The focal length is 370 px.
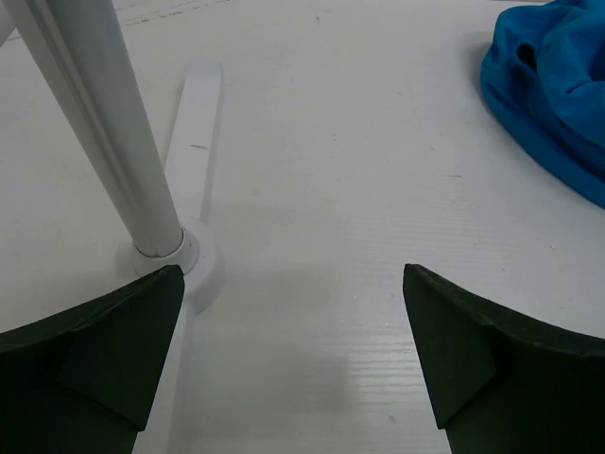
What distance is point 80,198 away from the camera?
251mm

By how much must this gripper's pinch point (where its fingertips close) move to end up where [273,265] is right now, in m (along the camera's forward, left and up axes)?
(0.084, 0.014, -0.004)

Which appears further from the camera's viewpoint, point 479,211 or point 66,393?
point 479,211

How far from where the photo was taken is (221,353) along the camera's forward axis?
0.667 ft

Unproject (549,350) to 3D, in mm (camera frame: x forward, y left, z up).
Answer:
(64, -42, -20)

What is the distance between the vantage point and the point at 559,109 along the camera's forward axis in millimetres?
259

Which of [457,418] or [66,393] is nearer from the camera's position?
[66,393]

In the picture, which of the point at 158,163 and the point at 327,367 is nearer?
the point at 158,163

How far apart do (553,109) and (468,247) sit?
12.2cm

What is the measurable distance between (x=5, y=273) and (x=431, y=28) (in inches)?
16.88

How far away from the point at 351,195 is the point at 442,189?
0.069 metres

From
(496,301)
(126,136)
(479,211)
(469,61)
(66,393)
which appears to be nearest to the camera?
(66,393)

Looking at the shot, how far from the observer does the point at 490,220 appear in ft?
0.852

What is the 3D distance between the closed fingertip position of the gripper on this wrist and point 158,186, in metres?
0.065

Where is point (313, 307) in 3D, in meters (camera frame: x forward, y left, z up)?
(0.220, -0.005, -0.045)

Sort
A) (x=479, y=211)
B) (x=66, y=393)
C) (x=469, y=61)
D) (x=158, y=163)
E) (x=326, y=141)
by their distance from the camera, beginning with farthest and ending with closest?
(x=469, y=61) → (x=326, y=141) → (x=479, y=211) → (x=158, y=163) → (x=66, y=393)

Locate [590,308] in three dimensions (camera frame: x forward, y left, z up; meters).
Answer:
(0.229, -0.178, -0.048)

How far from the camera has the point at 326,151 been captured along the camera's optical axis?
0.286 meters

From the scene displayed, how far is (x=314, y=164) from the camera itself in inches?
10.95

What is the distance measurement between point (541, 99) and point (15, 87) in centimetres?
42.4

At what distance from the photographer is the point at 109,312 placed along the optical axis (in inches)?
3.74

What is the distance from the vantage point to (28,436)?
0.228 feet

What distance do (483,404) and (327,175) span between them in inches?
8.11

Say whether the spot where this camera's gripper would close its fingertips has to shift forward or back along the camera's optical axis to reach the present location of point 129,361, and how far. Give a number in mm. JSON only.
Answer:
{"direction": "back", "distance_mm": 44}

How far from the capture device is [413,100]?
1.061 ft

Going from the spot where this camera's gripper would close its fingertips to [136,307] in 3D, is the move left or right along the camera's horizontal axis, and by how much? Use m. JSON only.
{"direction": "left", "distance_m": 0.044}

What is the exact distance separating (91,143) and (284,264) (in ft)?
0.451
